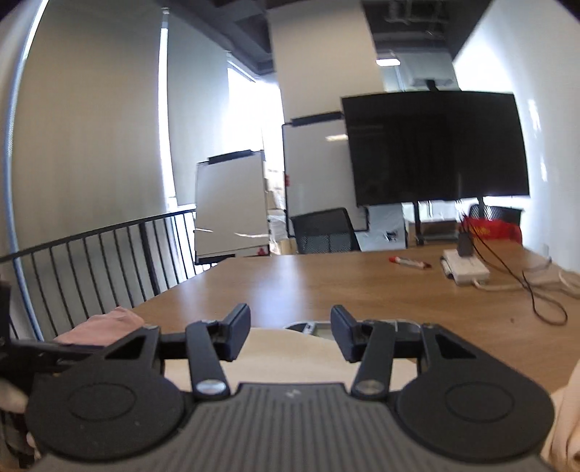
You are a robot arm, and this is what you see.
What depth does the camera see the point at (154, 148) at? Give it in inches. around 67.1 inches
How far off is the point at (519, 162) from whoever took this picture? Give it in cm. around 120.8 centimeters
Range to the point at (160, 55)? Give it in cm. around 166.6 centimeters
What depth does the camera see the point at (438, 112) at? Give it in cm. around 131.3 centimeters
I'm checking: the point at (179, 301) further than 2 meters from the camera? no
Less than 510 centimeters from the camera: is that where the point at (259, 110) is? yes
